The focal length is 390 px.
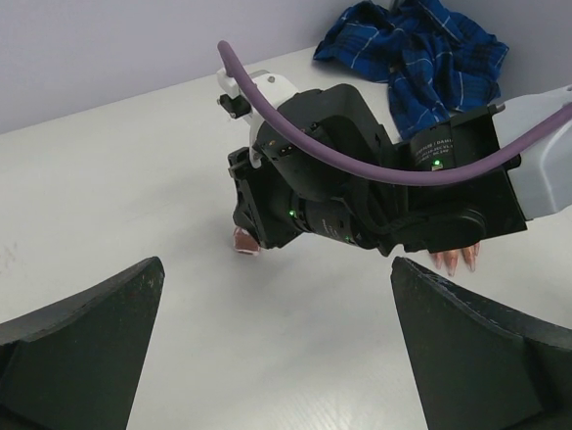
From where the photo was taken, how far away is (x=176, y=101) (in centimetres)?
65.8

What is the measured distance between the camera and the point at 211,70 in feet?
2.36

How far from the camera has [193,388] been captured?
14.74 inches

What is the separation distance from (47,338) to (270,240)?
0.29 meters

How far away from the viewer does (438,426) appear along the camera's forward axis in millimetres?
107

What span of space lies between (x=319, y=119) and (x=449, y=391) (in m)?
0.16

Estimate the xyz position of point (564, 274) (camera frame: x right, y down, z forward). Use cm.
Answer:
(36.8, 7.9, 50.5)

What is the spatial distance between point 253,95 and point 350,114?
5.8 centimetres

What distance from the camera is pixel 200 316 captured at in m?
0.42

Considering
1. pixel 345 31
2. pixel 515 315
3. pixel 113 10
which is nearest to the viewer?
pixel 515 315

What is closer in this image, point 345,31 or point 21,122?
point 21,122

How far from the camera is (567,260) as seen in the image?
0.52 meters

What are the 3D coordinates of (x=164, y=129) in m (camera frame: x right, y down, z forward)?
(-0.193, -0.135, 0.609)

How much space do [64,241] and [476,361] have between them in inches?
19.43

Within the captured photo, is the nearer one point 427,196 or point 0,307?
point 427,196

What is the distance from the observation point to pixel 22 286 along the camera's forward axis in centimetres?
42.4

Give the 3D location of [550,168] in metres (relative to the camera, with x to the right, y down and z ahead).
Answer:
(0.143, -0.025, 0.207)

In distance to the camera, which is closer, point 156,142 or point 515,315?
point 515,315

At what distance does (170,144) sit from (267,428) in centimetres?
41.9

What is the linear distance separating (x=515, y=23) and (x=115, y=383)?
2.796 feet

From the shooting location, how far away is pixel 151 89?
2.215 ft

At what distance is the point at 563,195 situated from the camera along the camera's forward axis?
21.6 cm

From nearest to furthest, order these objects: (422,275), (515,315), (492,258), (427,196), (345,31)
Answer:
(515,315), (422,275), (427,196), (492,258), (345,31)
